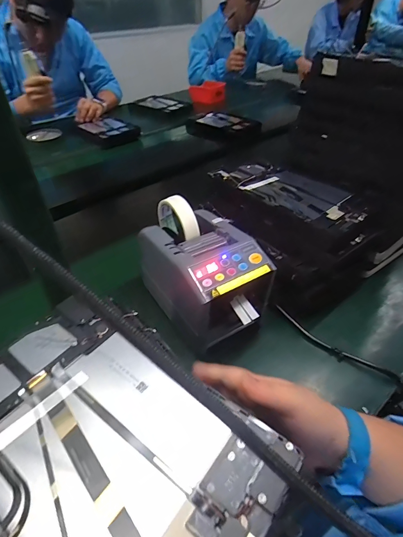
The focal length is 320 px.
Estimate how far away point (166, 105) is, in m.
1.381
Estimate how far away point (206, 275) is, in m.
0.383
